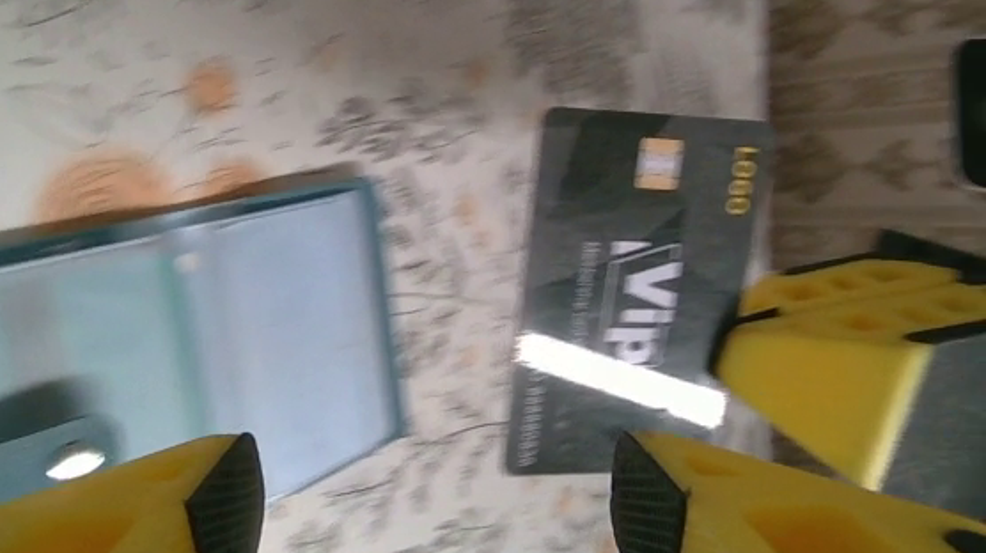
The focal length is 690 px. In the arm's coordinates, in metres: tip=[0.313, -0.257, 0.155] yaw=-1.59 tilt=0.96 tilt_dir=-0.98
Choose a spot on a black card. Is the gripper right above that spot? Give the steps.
Black card: at (649, 197)
Going straight down, the gripper lands at: (62, 362)
Offset right in the picture ≈ 0.071 m
Offset up in the picture ≈ 0.039 m
Picture right, in the arm's axes = (cos(yaw), sin(yaw)) = (cos(-1.59), sin(-1.59)) = (-0.019, -1.000)
Picture up, in the arm's axes = (-sin(yaw), cos(yaw)) = (1.000, -0.019)
Move = offset right × picture right + offset up × picture up = 0.071 × (-0.019, -1.000) + 0.039 × (1.000, -0.019) = (0.038, -0.072) m
New position = tip + move = (0.313, -0.257) + (0.038, -0.072) = (0.351, -0.329) m
Length of the move = √(0.038² + (-0.072)²) = 0.081 m
Lined up (within 0.02 m)? 0.081 ≥ 0.02, so no
